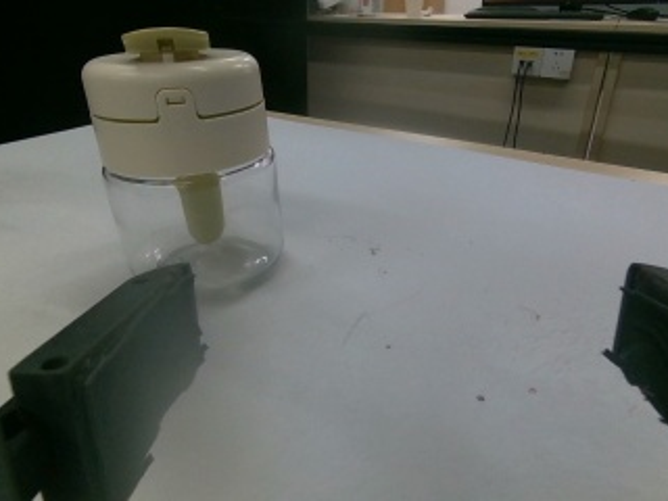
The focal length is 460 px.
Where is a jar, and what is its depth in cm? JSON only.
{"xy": [184, 155], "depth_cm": 19.9}
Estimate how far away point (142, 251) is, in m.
0.224
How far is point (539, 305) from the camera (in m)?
0.232
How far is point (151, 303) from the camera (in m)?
0.071
